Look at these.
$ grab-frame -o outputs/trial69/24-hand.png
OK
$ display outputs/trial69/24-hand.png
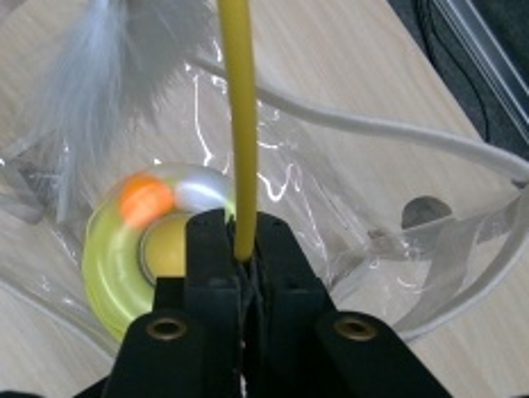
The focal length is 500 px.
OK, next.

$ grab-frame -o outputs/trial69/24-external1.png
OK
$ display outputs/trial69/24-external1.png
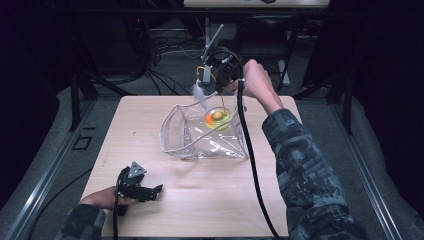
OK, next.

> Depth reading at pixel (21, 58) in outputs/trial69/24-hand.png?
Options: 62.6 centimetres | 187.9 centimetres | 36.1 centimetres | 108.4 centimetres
36.1 centimetres
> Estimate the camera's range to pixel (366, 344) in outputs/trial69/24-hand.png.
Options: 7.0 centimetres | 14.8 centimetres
7.0 centimetres
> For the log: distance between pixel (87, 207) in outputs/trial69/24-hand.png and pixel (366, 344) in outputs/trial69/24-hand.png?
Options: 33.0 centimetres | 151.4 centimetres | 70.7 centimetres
33.0 centimetres
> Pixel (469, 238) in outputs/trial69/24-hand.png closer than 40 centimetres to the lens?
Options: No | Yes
Yes
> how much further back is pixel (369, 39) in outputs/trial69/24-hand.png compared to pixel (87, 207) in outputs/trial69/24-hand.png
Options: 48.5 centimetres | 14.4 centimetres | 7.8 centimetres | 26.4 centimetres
7.8 centimetres
